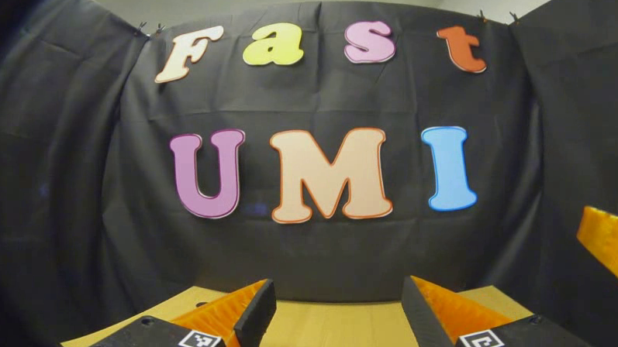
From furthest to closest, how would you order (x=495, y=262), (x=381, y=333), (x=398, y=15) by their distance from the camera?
(x=398, y=15)
(x=495, y=262)
(x=381, y=333)

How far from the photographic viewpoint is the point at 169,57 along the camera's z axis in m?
0.88

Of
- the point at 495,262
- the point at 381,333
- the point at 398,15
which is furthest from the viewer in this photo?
the point at 398,15

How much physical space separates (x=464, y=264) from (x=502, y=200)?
266mm

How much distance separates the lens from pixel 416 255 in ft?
2.13

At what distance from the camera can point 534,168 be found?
58.1 centimetres

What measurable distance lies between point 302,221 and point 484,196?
575mm

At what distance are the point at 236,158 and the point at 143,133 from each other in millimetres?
478

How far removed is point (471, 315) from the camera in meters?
0.08

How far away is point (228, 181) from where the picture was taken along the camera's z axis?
737 millimetres

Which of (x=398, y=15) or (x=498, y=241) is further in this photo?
(x=398, y=15)

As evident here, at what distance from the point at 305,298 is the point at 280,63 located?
0.90 m

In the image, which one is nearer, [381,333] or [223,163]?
[381,333]

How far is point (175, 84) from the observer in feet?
2.75

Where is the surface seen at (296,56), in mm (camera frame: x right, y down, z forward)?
(-56, -473, 795)

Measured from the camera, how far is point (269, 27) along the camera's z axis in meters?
0.82

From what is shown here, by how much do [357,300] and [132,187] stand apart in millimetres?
953

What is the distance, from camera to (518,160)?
620 millimetres

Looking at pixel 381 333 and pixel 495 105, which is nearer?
pixel 381 333

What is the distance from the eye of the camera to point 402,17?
0.76 m

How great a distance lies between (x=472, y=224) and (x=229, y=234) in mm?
761

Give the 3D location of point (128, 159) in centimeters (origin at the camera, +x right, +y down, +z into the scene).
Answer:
(-74.8, -6.3, 82.0)

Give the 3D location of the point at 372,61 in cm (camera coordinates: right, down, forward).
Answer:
(20.9, -44.3, 75.8)
